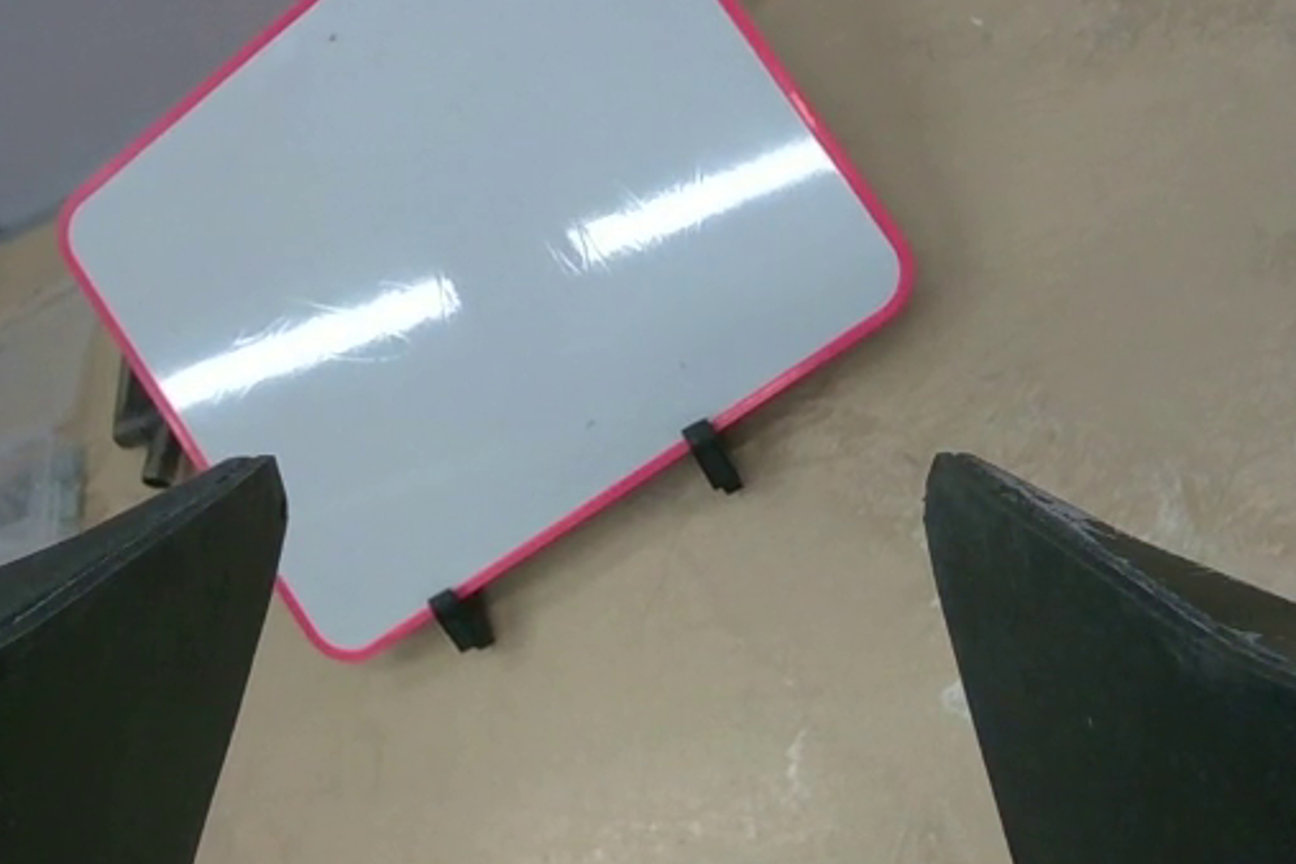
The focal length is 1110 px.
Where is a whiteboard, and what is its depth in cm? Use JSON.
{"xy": [489, 239], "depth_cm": 51.7}
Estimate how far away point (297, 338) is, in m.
0.543
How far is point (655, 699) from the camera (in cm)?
49.7
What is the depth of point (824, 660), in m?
0.468
